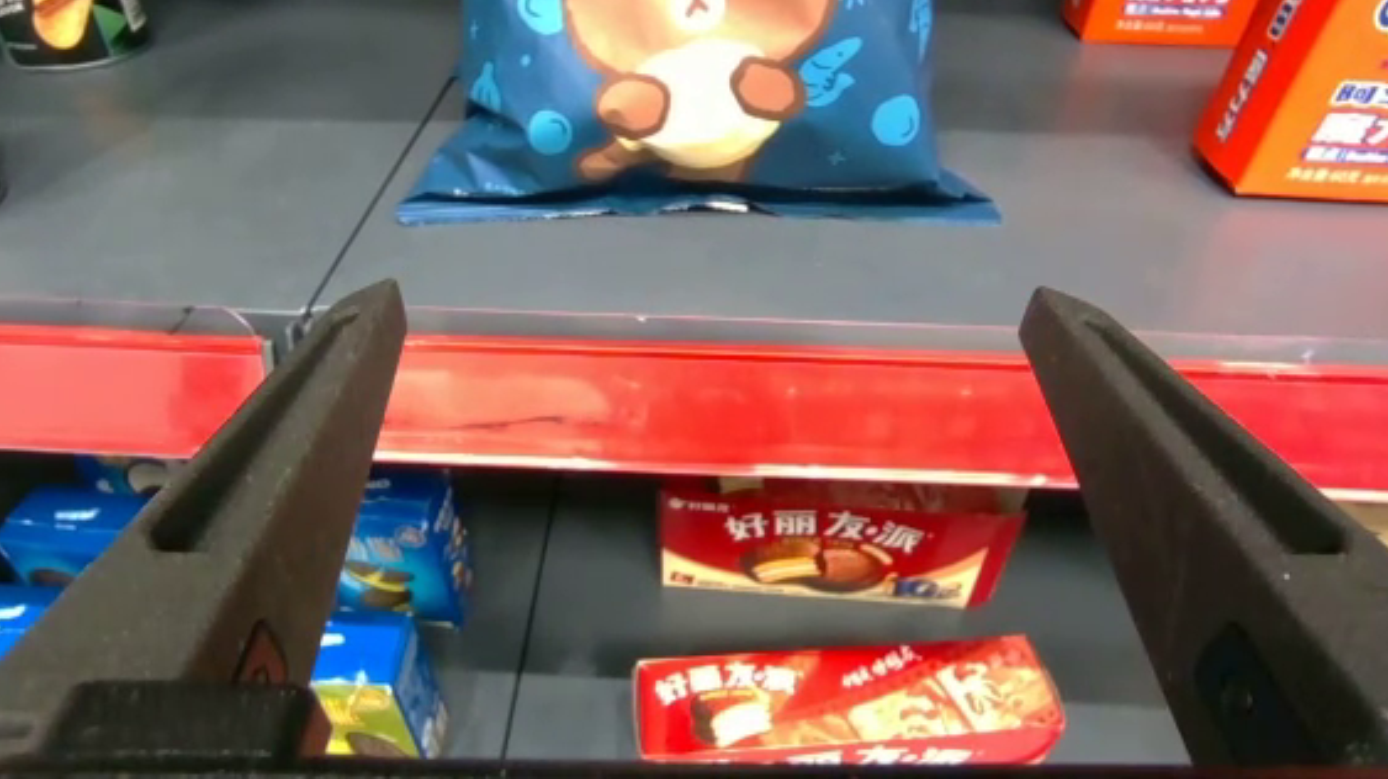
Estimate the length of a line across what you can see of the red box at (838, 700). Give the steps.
Physical size ≈ 25.0 cm
Opposite edges: (637, 700), (1058, 700)
Size in pixels = 1058 − 637 = 421 px
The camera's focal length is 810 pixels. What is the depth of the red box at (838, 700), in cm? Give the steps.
Depth = focal length × physical size / size in pixels = 810 × 25.0 / 421 = 48.1 cm
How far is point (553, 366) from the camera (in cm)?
24.3
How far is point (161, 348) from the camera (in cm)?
24.8
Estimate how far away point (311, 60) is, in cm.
41.4
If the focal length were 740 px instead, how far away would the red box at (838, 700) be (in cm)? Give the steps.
Depth = focal length × physical size / size in pixels = 740 × 25.0 / 421 = 43.9 cm
